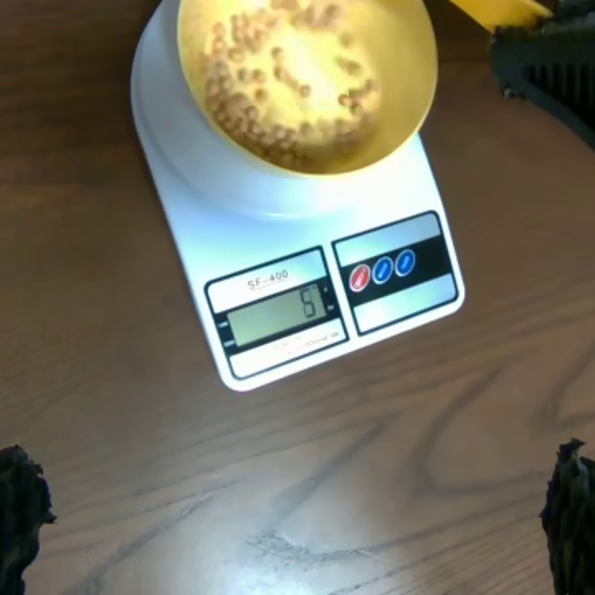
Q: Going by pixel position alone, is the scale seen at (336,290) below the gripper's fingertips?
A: No
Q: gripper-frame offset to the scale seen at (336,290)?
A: Right 2.0 cm, down 5.5 cm, forward 19.9 cm
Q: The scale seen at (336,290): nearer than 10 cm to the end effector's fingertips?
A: No
